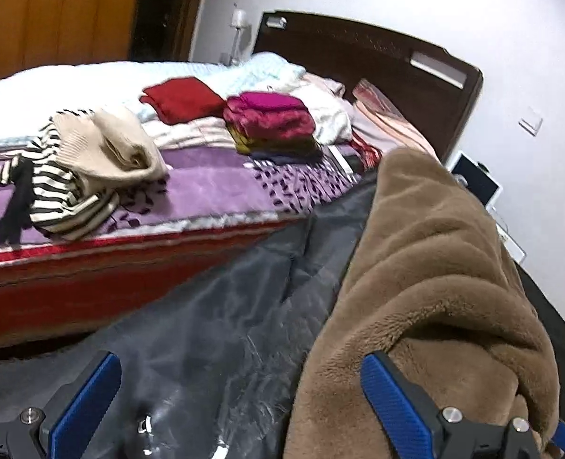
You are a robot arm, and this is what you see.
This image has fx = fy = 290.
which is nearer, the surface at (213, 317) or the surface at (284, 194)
Looks like the surface at (213, 317).
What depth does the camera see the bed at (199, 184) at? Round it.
Somewhere near 68 cm.
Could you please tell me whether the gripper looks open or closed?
The gripper looks open, with its fingers spread apart.
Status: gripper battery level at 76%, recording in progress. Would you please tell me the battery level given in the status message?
The gripper battery level is 76%.
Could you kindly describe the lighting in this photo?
Bright, with a washed-out wall.
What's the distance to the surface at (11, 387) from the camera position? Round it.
Maybe 8 cm.
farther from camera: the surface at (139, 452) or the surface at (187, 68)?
Farther: the surface at (187, 68)
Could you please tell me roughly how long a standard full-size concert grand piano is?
A concert grand piano is roughly 2.7 metres long, or about 9 feet.
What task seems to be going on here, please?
It seems that clothes and other fabric items are being sorted or tidied in a bedroom.
